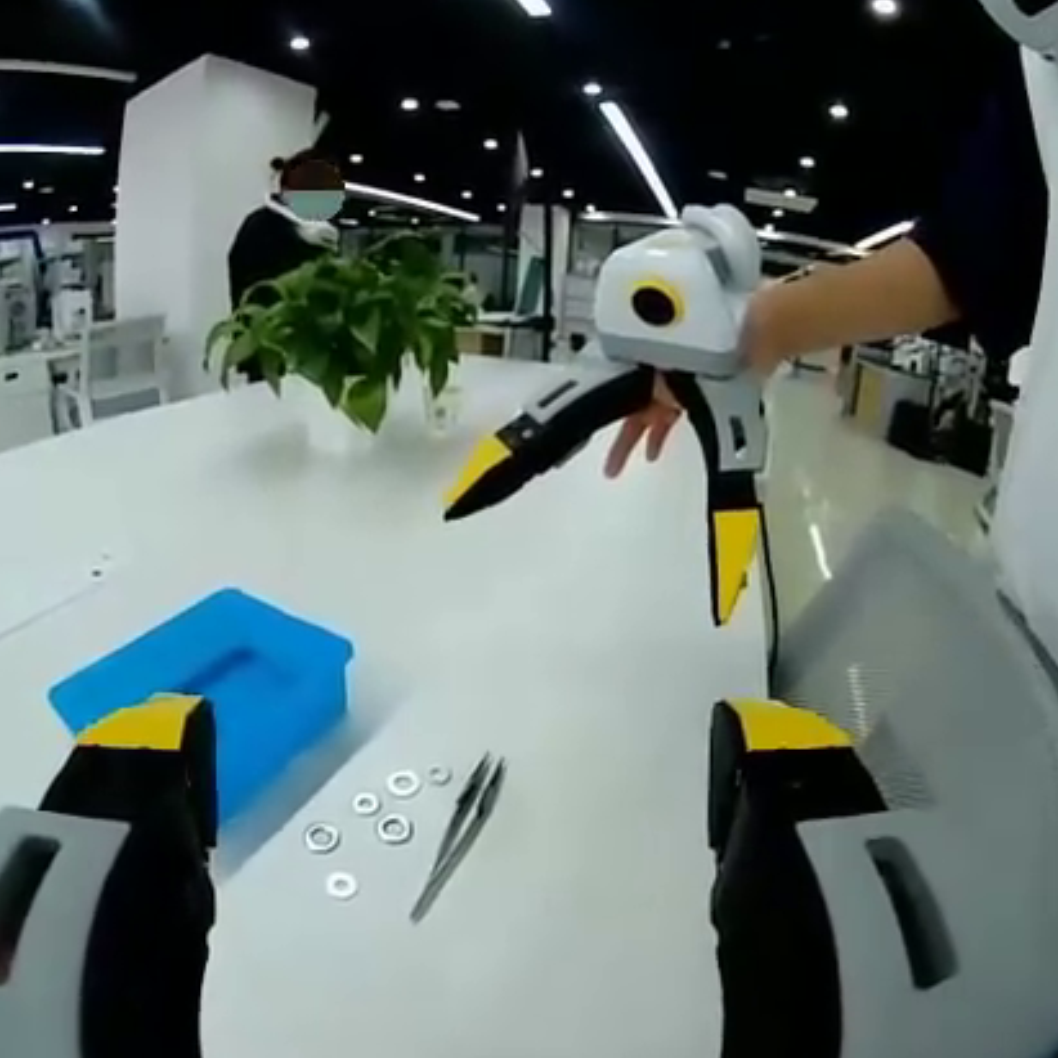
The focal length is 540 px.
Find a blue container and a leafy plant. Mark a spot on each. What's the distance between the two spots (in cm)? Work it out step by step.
Blue container: at (269, 668), depth ≈ 35.7 cm
Leafy plant: at (335, 325), depth ≈ 70.2 cm
Difference across the image ≈ 33.4 cm
Depth difference = 70.2 − 35.7 = 34.5 cm
Straight-line distance = √(difference across the image² + depth difference²) = √(33.4² + 34.5²) = 48.0 cm
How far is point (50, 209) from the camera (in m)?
4.127
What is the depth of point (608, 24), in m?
2.495
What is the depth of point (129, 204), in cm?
288.9
